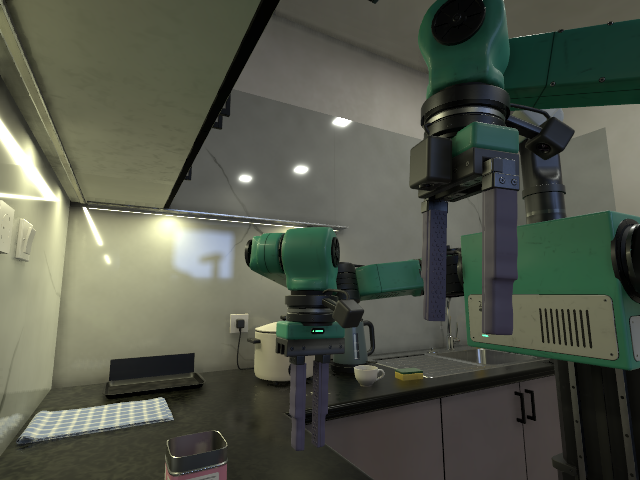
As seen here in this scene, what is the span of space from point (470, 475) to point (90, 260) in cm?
165.9

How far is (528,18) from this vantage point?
1986 mm

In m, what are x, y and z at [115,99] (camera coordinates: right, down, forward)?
(-0.378, -0.260, 0.661)

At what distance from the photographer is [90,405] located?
1.089 m

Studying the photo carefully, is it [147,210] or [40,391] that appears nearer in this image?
[40,391]

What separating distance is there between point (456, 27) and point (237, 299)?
59.76 inches

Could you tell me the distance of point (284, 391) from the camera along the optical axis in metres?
1.234

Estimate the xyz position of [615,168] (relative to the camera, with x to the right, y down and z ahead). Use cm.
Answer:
(177.4, -42.9, 214.5)

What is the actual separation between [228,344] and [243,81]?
4.223ft

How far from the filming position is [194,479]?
0.456 m

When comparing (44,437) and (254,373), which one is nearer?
(44,437)

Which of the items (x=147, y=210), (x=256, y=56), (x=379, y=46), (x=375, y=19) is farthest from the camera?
(x=379, y=46)

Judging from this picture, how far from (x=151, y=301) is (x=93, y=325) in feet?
0.707

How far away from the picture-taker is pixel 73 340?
1335 mm

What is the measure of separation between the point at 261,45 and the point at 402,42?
2.878 feet

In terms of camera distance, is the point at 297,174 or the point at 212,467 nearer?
the point at 212,467

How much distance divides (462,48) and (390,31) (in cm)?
211.4

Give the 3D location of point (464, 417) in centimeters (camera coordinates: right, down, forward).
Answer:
(54.7, 67.2, 135.2)

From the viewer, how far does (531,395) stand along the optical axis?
1.512 metres

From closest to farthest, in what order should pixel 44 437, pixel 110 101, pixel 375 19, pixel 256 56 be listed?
pixel 110 101
pixel 44 437
pixel 256 56
pixel 375 19

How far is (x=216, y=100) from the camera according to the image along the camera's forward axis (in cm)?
66.6

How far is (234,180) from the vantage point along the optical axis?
1716mm

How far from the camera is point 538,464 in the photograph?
152.0 cm
